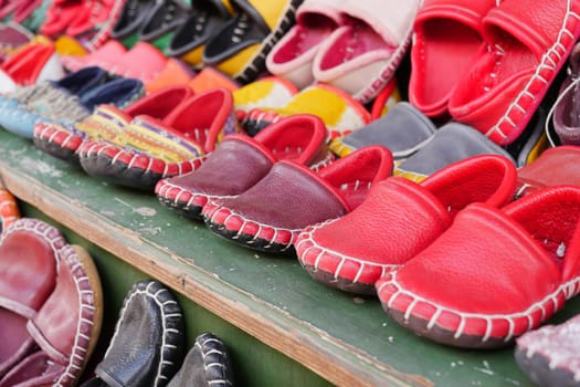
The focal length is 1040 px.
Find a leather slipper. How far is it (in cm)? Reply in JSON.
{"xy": [399, 221], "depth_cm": 85.1}
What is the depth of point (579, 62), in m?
1.05
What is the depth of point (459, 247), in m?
0.80
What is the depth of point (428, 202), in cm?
84.6
